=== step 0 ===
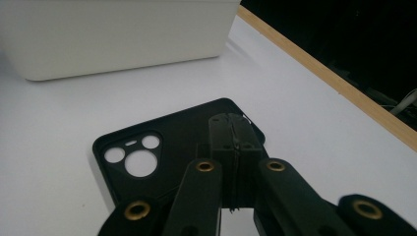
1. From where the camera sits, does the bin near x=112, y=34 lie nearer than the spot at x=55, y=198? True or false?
false
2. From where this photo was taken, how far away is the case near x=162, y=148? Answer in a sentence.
The range from the camera to the case near x=162, y=148 is 8.3in.
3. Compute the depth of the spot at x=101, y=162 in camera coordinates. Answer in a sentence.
The distance from the camera to the spot at x=101, y=162 comes out to 7.3in.
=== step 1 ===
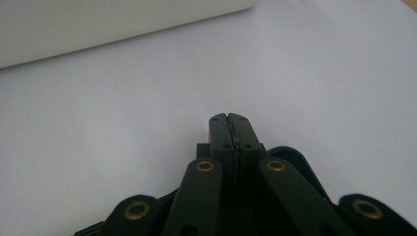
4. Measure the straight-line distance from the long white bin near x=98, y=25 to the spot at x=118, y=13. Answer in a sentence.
Measured in 3D, the distance from the long white bin near x=98, y=25 to the spot at x=118, y=13 is 0.5in.
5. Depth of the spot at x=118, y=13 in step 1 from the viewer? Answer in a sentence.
The spot at x=118, y=13 in step 1 has a depth from the camera of 4.6in.
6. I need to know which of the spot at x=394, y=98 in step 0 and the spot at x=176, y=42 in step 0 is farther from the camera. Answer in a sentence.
Comparing the spot at x=176, y=42 in step 0 and the spot at x=394, y=98 in step 0, the more distant object is the spot at x=394, y=98 in step 0.
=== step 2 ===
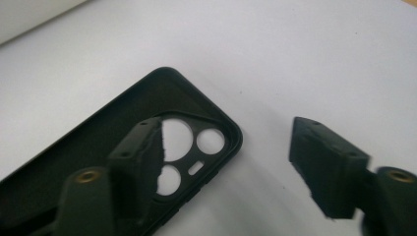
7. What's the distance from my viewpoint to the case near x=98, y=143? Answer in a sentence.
Along the camera's viewing axis, the case near x=98, y=143 is 5.3in out.
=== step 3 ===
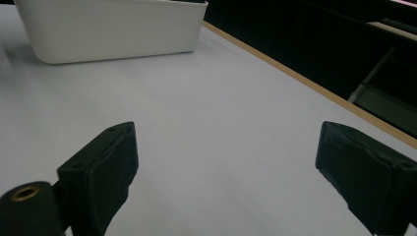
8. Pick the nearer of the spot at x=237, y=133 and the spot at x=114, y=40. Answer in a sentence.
For the spot at x=237, y=133 versus the spot at x=114, y=40, closer to the camera is the spot at x=237, y=133.
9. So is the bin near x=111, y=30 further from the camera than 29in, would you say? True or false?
false
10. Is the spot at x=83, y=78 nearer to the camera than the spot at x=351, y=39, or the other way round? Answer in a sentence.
Of the spot at x=351, y=39 and the spot at x=83, y=78, the camera is closer to the spot at x=83, y=78.
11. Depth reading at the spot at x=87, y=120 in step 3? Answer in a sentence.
The spot at x=87, y=120 in step 3 appears at a camera distance of 9.1in.
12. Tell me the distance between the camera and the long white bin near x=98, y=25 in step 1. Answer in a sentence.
The camera sees the long white bin near x=98, y=25 in step 1 at a depth of 4.6in.
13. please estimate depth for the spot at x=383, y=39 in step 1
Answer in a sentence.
Seen from the camera, the spot at x=383, y=39 in step 1 lies at a depth of 7.1in.
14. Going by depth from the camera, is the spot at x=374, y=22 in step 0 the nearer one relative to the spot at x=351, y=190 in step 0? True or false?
false
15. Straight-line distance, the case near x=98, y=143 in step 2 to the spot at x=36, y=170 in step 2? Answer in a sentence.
The 3D distance between the case near x=98, y=143 in step 2 and the spot at x=36, y=170 in step 2 comes to 1.5in.
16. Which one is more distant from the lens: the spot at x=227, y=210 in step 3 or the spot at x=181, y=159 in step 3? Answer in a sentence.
Comparing the spot at x=227, y=210 in step 3 with the spot at x=181, y=159 in step 3, the object at greater depth is the spot at x=181, y=159 in step 3.
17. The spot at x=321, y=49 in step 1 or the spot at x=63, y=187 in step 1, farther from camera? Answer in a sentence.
Of the spot at x=321, y=49 in step 1 and the spot at x=63, y=187 in step 1, the more remote from the camera is the spot at x=321, y=49 in step 1.
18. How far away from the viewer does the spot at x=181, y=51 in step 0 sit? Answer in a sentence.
The spot at x=181, y=51 in step 0 is at a depth of 11.7in.
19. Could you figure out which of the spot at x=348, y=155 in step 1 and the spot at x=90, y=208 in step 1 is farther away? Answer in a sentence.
For the spot at x=348, y=155 in step 1 versus the spot at x=90, y=208 in step 1, the deeper object is the spot at x=348, y=155 in step 1.
